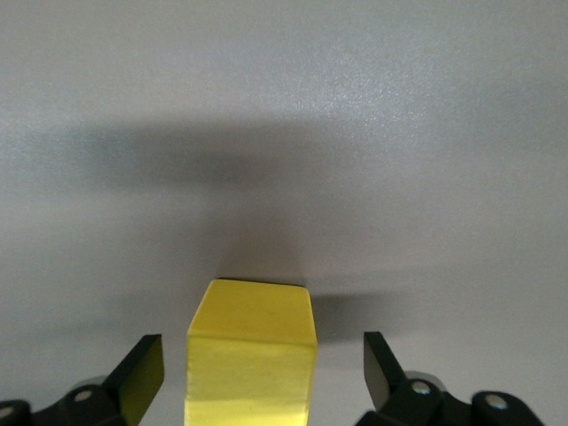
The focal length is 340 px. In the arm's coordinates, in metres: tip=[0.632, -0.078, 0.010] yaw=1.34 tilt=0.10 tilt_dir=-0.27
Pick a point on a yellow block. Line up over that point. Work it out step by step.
Yellow block: pixel (251, 336)
Spot straight below the gripper: (263, 339)
Offset right in the picture ≈ -0.003 m
Offset up in the picture ≈ 0.021 m
Picture right, in the arm's axes = (cos(yaw), sin(yaw)) = (cos(1.34), sin(1.34)) = (0.229, 0.973)
Picture up, in the arm's axes = (-sin(yaw), cos(yaw)) = (-0.973, 0.229)
Move = offset right * picture right + offset up * picture up = -0.003 * (0.229, 0.973) + 0.021 * (-0.973, 0.229) = (-0.021, 0.002) m
Goal = tip + move = (0.632, -0.078) + (-0.021, 0.002) = (0.611, -0.076) m
Distance to move = sqrt((-0.021)^2 + 0.002^2) = 0.021 m
Lined up before moving (within 0.02 m)? 0.021 >= 0.02, so no
